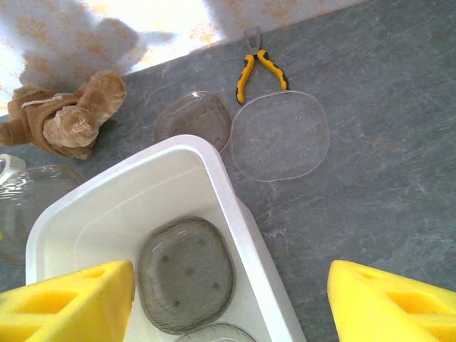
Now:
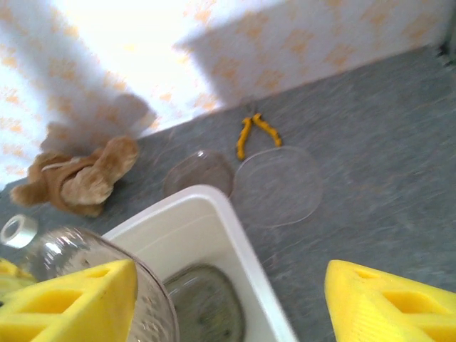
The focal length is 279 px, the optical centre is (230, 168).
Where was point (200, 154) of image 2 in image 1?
[195, 95]
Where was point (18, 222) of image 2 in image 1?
[4, 162]
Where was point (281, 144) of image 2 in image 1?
[286, 88]
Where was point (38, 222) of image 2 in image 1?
[25, 163]
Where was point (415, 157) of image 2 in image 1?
[442, 110]
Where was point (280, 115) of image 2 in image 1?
[289, 52]
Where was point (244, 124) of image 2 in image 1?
[246, 61]
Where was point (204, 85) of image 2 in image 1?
[201, 11]
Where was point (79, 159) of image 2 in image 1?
[62, 96]
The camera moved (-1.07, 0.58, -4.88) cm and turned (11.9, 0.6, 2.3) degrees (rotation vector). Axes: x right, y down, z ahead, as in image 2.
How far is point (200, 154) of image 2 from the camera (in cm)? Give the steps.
Match in image 1: (195, 95)
Lens distortion: small
Without the rotation = (195, 95) rotated by (-11.9, -0.6, -2.3) degrees = (191, 156)
Shift in x = 191 - 200 = -9 px, too small to triangulate
Depth by eye ≈ 58.6 cm
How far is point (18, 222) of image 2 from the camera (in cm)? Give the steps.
Match in image 1: (4, 162)
Lens distortion: small
Without the rotation = (4, 162) rotated by (-11.9, -0.6, -2.3) degrees = (-5, 230)
Shift in x = -5 - 18 = -23 px
Pixels from centre = -5 - 230 = -235 px
Depth = (focal length × move right - pixels from centre × move ahead) / shift = (279 × (-1.07) - (-235) × (-4.88)) / (-23) = (-298.53 - 1146.8) / (-23) = -1445.33 / (-23) = 62.8 cm
